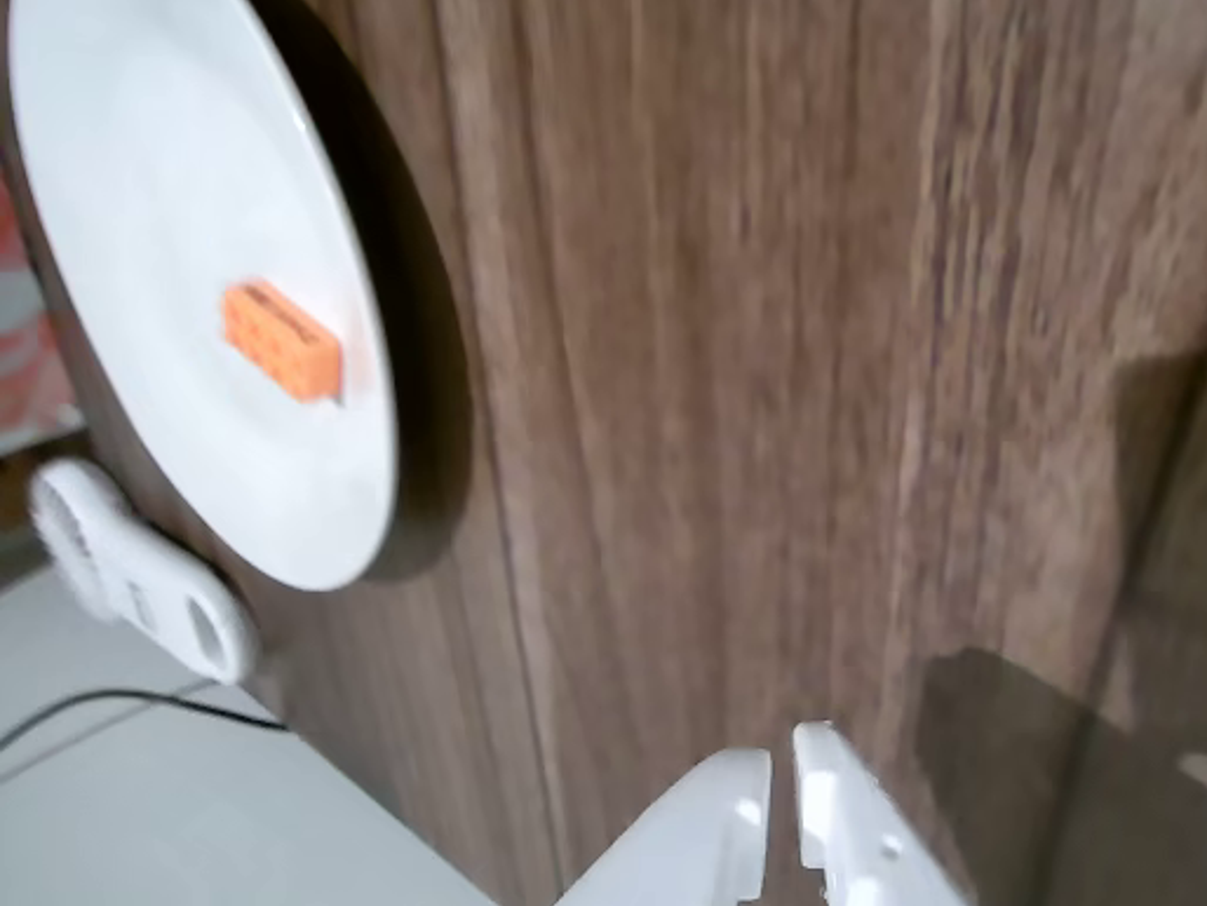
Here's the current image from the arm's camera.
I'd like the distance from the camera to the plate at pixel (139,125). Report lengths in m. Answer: ~0.247m
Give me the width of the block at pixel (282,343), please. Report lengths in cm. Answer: ~2.0cm
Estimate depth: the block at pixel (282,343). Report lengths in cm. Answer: ~22.1cm
